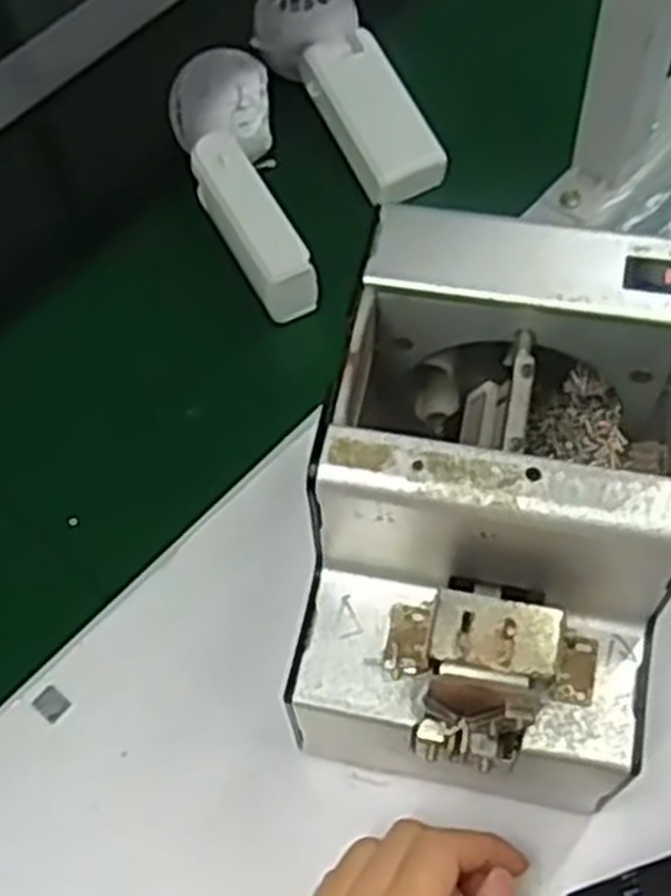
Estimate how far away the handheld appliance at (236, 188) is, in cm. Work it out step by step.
Opposite edges: (211, 48), (280, 325)
Physical span ≈ 15.8 cm
Apparent span = √((280 − 211)² + (325 − 48)²) = 285 px
Focal length ≈ 1010 px
Depth = focal length × physical span ÷ apparent span = 1010 × 15.8 ÷ 285 = 56.0 cm
